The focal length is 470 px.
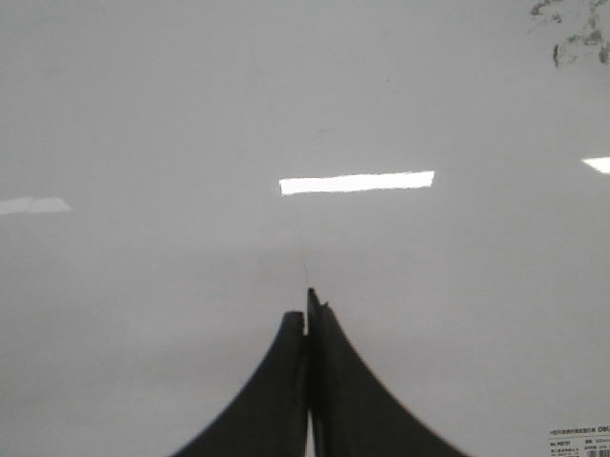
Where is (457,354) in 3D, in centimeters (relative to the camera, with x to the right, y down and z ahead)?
(10.0, 8.9, 30.5)

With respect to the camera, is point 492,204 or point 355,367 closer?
point 355,367

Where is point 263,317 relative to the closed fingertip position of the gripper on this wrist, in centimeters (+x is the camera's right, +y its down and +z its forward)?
(-2.9, 3.5, 19.6)

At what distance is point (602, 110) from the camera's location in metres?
0.308

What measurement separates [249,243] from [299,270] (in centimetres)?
3.9

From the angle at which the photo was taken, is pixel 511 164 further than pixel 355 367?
Yes

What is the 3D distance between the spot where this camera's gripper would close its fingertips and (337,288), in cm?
19.5

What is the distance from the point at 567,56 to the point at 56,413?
16.43 inches

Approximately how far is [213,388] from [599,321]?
254 millimetres

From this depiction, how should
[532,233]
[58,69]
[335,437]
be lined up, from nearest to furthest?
1. [335,437]
2. [532,233]
3. [58,69]

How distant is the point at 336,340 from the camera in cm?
9.6

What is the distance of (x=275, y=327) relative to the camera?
0.312 meters

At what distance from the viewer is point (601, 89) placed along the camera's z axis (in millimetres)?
309

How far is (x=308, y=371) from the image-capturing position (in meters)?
0.087

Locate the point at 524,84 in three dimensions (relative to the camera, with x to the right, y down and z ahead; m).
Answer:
(0.146, -0.088, 0.311)

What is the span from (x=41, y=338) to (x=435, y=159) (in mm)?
293

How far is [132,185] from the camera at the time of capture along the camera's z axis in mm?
322

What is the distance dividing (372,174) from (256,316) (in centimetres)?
12.2

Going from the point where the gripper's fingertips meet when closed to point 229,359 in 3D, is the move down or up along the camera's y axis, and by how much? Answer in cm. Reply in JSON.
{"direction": "down", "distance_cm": 6.2}

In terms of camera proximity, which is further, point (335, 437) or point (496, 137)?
point (496, 137)

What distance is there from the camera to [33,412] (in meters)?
0.325

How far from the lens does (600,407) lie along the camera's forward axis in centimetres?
30.2

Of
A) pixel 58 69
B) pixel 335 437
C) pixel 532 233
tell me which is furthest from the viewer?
pixel 58 69

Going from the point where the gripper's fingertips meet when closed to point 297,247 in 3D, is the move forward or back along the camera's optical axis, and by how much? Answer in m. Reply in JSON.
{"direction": "forward", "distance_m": 0.197}

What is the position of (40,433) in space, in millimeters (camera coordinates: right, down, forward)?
(-179, 148, 324)

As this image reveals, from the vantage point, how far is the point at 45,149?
0.327 meters

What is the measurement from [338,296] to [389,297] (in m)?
0.033
